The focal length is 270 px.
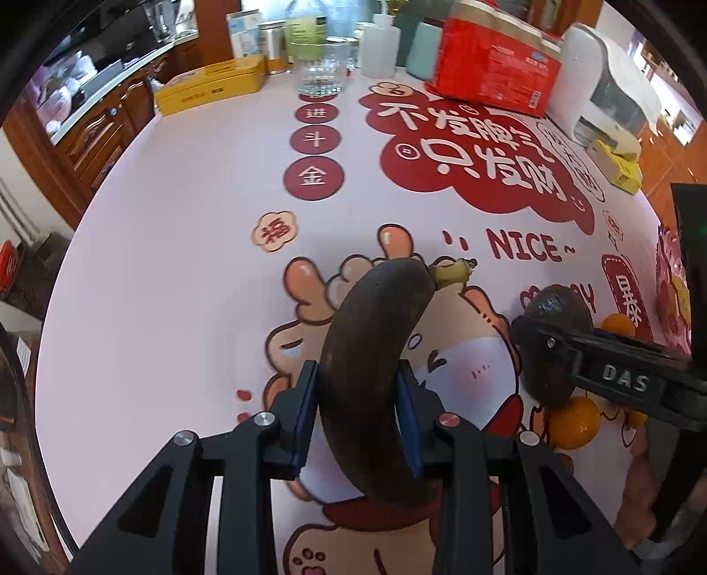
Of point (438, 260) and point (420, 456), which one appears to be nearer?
point (420, 456)

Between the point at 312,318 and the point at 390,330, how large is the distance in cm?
7.5

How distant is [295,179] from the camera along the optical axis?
0.224 m

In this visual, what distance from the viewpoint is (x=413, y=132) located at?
0.897 ft

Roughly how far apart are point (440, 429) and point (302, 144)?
0.280 metres

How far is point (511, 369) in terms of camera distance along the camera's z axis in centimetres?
16.4

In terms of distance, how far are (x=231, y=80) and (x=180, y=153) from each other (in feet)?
0.547

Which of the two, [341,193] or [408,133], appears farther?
[408,133]

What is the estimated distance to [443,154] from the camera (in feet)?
0.846

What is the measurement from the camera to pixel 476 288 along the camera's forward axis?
18.9 centimetres

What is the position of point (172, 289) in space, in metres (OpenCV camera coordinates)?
(-0.136, -0.008, 0.173)

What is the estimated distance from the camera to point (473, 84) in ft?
0.988

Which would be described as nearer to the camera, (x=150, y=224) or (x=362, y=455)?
(x=362, y=455)

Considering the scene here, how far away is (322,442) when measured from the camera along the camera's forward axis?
140mm

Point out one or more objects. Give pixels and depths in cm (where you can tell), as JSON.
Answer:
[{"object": "pink dish", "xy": [672, 283]}, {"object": "blackened banana", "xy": [371, 367], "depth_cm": 10.3}, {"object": "printed tablecloth", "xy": [177, 274], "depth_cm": 17.8}]

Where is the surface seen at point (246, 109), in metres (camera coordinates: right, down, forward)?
(-0.146, -0.265, 0.289)

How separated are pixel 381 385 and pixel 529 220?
242mm

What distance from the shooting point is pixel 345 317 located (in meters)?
0.113
